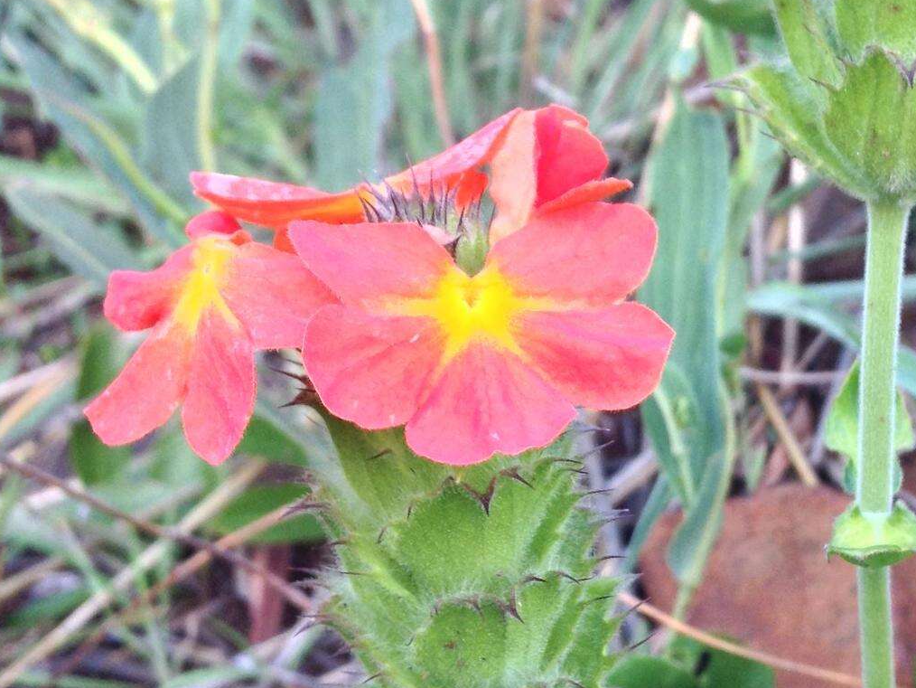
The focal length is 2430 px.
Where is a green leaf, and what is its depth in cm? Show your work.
Pixel: (696, 330)
Edges: (688, 108), (692, 581)
Span in the image = sqrt((692 - 688)^2 + (581 - 108)^2) = 473 px
True span ≈ 5.0 cm
Distance = focal length * true span / span in the image = 2430 * 5.0 / 473 = 25.7 cm
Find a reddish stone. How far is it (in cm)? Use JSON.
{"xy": [822, 611], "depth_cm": 27.3}
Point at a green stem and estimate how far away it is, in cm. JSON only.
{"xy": [879, 678], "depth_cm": 19.0}
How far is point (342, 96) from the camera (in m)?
0.305
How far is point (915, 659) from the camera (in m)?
0.265
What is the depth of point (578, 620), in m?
0.176
